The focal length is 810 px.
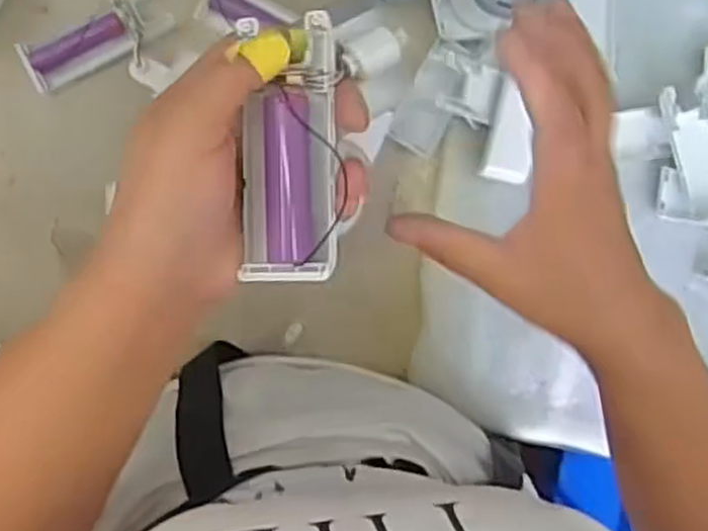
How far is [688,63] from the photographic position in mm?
592

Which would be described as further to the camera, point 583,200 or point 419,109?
point 419,109

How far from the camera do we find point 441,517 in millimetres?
279

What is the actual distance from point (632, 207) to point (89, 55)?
0.417 m

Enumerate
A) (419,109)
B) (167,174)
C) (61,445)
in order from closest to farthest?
1. (167,174)
2. (61,445)
3. (419,109)

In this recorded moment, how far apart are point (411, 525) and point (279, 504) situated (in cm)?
4.5

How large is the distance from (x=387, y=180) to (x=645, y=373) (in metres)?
0.276

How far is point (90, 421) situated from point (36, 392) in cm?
2.4

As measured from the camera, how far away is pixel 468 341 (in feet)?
1.966

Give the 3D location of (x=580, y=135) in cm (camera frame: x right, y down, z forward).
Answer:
(9.0, -5.2, 31.4)

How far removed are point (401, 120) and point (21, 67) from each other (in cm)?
27.0

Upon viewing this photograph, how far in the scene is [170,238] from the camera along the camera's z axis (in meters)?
0.301

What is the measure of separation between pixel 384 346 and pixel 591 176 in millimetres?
297

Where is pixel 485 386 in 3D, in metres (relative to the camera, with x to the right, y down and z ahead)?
(0.098, 0.087, 0.606)

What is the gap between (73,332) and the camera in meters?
0.306

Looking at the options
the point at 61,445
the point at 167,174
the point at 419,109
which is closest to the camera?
the point at 167,174

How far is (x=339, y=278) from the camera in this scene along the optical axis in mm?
594

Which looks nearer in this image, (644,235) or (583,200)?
(583,200)

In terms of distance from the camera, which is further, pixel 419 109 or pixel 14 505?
pixel 419 109

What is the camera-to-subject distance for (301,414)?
17.52 inches

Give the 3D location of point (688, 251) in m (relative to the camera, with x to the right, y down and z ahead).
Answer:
(0.256, -0.012, 0.612)

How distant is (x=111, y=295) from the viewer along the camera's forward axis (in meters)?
0.302

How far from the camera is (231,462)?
420 mm
